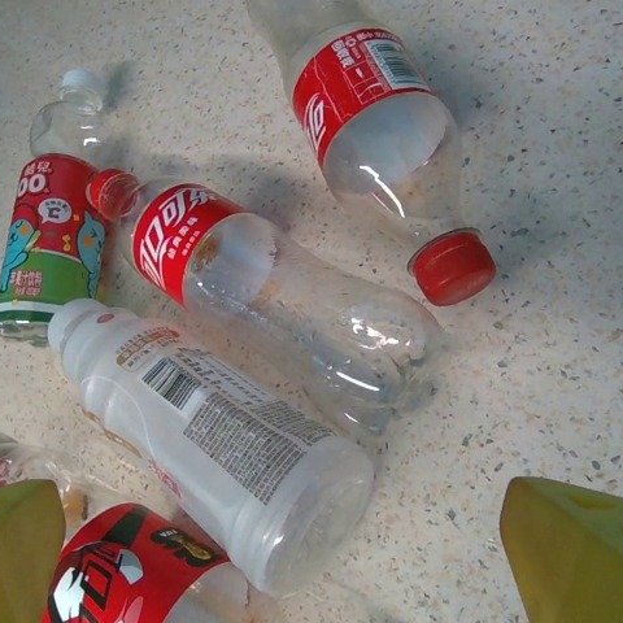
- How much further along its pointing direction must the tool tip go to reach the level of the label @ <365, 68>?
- 6.9 inches
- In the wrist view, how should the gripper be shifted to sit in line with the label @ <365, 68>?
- Right by 1.5 inches and up by 2.8 inches
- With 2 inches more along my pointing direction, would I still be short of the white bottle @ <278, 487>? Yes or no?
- Yes
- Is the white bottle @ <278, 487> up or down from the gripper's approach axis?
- Down
